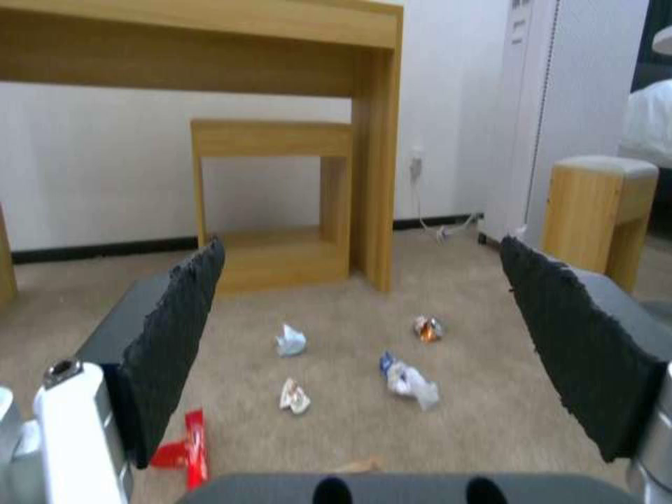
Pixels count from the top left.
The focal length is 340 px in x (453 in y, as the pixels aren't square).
Comparing how far the surface at x=412, y=223 and the surface at x=281, y=149 are from the camera, the farther is the surface at x=412, y=223.
Comparing how far the surface at x=509, y=134 and the surface at x=468, y=311 are from the camera, the farther is the surface at x=509, y=134.
Comparing how far the surface at x=164, y=242 and the surface at x=451, y=332 are from the camera, the farther is the surface at x=164, y=242.
